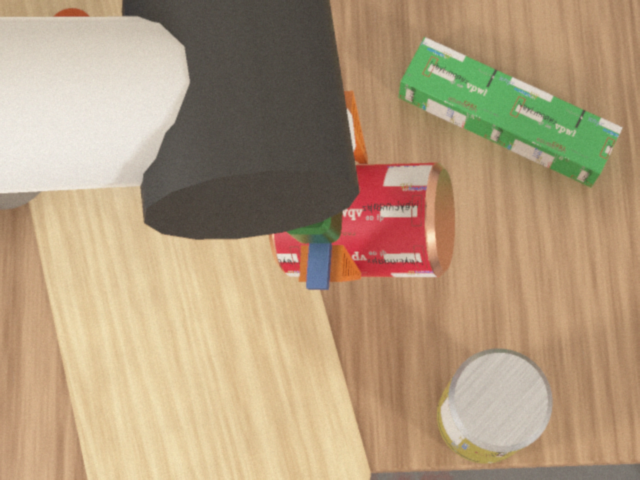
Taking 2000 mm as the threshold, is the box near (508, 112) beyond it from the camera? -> No
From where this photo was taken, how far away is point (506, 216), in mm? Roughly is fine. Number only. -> 979
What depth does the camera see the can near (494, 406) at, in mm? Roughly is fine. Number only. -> 828
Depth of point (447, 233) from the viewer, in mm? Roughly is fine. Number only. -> 764
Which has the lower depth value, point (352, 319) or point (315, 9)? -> point (315, 9)
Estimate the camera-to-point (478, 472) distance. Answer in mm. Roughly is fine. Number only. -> 1839
